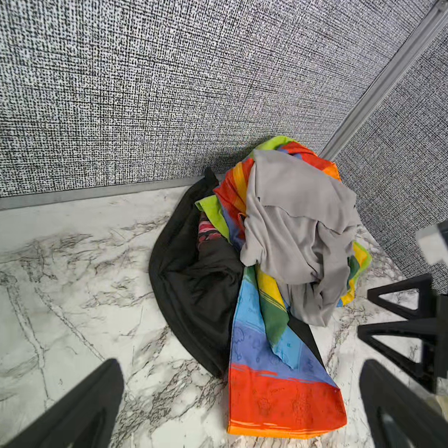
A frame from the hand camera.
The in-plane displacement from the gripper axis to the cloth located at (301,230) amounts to 9.5 cm right and 8.1 cm down.
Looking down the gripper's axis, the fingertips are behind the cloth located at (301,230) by 27.1 cm.
